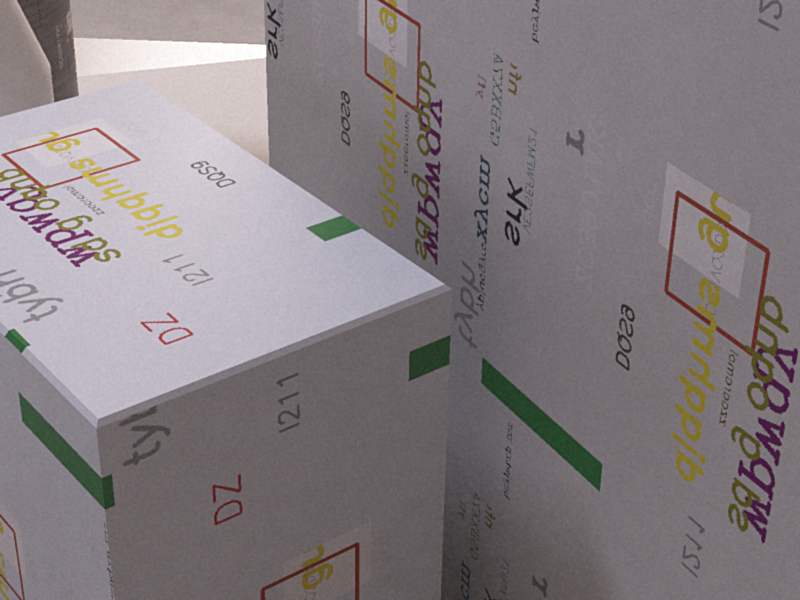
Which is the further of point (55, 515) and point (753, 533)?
point (55, 515)

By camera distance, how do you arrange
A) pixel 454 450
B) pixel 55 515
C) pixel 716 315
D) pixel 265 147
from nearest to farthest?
pixel 716 315, pixel 55 515, pixel 454 450, pixel 265 147

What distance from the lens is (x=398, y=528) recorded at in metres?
0.261

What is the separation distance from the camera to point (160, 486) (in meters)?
0.224

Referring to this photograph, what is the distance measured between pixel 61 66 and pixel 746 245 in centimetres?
42.5

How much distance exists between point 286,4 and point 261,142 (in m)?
0.346

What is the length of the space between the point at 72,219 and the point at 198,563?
6.2 cm

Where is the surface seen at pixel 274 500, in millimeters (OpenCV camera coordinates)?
(-19, 30, 240)

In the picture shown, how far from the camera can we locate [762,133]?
19.4 cm

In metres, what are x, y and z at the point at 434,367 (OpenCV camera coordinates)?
(0.005, 0.011, 0.249)

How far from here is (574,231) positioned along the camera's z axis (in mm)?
236

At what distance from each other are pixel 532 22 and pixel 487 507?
0.093 meters

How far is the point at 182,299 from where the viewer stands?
23.9 cm

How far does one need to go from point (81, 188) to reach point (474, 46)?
7.1cm

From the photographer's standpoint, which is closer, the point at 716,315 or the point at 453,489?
the point at 716,315

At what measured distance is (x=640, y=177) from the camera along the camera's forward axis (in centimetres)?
21.9

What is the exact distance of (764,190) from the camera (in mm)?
197

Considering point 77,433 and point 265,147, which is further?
point 265,147

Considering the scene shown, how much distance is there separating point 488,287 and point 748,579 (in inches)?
2.67

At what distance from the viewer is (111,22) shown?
2704mm

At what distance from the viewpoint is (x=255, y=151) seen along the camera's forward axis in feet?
2.102

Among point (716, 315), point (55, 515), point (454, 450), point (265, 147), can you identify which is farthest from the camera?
point (265, 147)

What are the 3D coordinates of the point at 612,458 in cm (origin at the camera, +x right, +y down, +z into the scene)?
(3.2, 2.4, 24.4)
